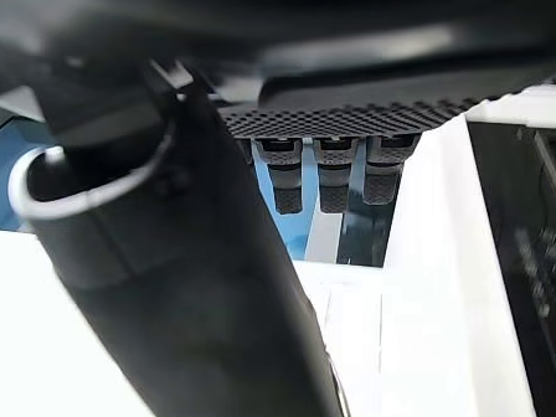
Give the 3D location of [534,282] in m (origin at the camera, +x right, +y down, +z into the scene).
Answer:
(0.234, 0.067, 0.320)

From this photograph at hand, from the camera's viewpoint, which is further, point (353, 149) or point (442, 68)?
point (353, 149)

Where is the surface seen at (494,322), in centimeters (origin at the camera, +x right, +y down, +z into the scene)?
(16.4, 8.6, 26.6)

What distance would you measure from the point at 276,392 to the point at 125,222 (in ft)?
0.130

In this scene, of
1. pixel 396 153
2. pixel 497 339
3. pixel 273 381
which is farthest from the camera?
pixel 497 339

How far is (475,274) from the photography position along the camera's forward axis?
29.5cm

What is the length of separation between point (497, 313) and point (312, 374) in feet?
0.869

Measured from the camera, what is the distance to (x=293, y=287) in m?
0.070

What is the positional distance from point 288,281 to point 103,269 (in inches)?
1.21

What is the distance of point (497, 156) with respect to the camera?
45.0 cm

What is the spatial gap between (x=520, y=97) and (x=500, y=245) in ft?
1.032

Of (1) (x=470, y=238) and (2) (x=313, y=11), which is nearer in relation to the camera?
(2) (x=313, y=11)

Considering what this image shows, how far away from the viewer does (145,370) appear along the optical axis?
60 millimetres

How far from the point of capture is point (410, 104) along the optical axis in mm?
63

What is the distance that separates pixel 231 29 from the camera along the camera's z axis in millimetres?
46

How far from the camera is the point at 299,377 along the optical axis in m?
0.068

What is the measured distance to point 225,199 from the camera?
2.23 inches

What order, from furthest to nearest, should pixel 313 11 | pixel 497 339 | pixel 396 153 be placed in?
pixel 497 339 → pixel 396 153 → pixel 313 11

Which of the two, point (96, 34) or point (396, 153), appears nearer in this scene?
point (96, 34)

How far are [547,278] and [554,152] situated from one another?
0.722ft

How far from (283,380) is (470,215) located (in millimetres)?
333

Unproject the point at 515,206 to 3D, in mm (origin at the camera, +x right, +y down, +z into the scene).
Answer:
(259, -2, 390)

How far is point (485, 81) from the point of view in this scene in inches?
2.13
